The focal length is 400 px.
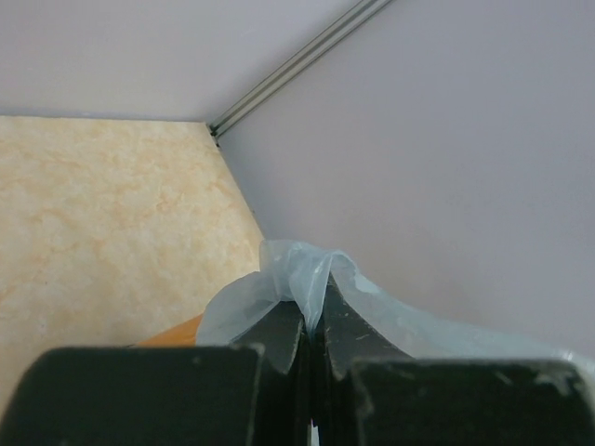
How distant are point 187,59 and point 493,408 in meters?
0.734

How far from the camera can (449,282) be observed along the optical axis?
0.816 m

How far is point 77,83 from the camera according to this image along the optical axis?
595 millimetres

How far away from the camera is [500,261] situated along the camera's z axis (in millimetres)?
760

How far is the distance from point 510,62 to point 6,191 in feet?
2.638

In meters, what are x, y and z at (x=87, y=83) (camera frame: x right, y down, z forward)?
(-0.311, -0.208, 0.606)

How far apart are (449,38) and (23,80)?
0.683 meters

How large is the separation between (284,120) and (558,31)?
544 millimetres

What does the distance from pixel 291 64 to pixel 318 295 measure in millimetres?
831

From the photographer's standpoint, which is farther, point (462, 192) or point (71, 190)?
point (462, 192)

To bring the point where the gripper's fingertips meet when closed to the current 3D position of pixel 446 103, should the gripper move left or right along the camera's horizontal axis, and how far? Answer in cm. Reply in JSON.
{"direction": "right", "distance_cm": 27.8}

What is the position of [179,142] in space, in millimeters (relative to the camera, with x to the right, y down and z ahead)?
(-240, -165, 834)

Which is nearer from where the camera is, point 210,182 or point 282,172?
point 210,182

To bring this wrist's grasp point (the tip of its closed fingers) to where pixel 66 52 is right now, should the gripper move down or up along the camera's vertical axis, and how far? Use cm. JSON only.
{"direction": "up", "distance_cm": 24.0}

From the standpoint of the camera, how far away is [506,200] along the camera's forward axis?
73.4 centimetres

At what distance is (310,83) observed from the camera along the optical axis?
0.868 m

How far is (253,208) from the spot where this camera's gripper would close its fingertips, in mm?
850

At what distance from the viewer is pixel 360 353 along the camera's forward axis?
0.256 ft

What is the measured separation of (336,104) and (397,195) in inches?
9.18

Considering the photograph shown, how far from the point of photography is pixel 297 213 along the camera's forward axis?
3.106ft

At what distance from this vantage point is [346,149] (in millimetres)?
860

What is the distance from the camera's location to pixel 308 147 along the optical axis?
2.956ft

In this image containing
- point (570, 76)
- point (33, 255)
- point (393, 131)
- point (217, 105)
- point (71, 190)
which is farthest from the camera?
point (217, 105)

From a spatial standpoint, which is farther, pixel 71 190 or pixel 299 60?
pixel 299 60

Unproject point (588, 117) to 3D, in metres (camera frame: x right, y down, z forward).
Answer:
(0.489, -0.177, 0.646)

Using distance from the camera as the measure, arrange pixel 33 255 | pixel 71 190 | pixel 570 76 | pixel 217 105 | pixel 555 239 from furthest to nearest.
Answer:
1. pixel 217 105
2. pixel 555 239
3. pixel 570 76
4. pixel 71 190
5. pixel 33 255

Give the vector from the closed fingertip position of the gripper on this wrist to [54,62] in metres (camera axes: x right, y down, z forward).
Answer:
(-0.324, -0.229, 0.385)
